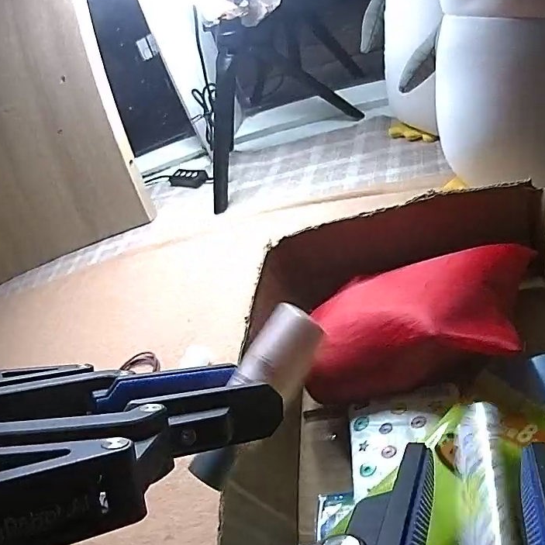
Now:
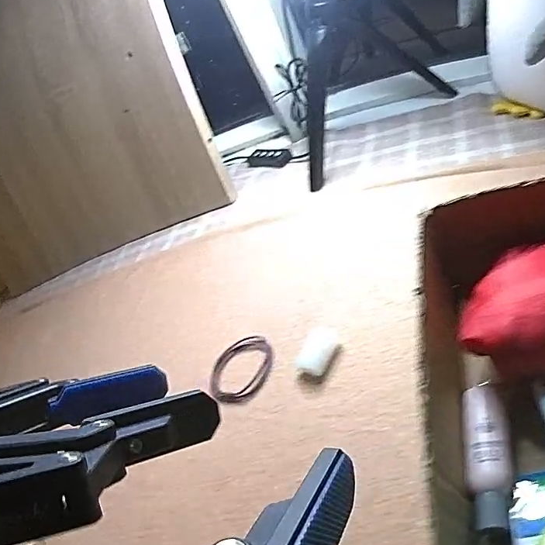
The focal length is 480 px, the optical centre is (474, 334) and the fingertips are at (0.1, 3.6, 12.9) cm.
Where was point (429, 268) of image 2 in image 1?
[262, 296]
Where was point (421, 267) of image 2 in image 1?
[254, 295]
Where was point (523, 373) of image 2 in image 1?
[335, 398]
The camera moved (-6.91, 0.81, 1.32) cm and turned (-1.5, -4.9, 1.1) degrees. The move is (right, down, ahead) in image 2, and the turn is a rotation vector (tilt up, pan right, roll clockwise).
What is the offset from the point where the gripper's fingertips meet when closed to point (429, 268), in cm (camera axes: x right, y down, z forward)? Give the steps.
In image 1: (262, 296)
Lens distortion: too large to triangulate
Depth by eye ≈ 24.1 cm
Right of the camera = (x − centre x) × depth / focal length = (429 − 474) × 24.1 / 480 = -2.3 cm
Down from the camera = (y − centre y) × depth / focal length = (268 − 334) × 24.1 / 480 = -3.3 cm
From the fingertips = (right, down, depth) − fingertips = (-2.3, -3.3, 24.1) − (0.1, 3.6, 12.9) = (-2.4, -6.9, 11.2) cm
If I closed now, would that point be between the fingertips? no
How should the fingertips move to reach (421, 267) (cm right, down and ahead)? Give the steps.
In image 1: (254, 295)
Lens distortion: too large to triangulate
Depth by eye ≈ 22.8 cm
Right of the camera = (x − centre x) × depth / focal length = (421 − 474) × 22.8 / 480 = -2.5 cm
Down from the camera = (y − centre y) × depth / focal length = (267 − 334) × 22.8 / 480 = -3.2 cm
From the fingertips = (right, down, depth) − fingertips = (-2.5, -3.2, 22.8) − (0.1, 3.6, 12.9) = (-2.6, -6.8, 9.9) cm
If I closed now, would that point be between the fingertips? no
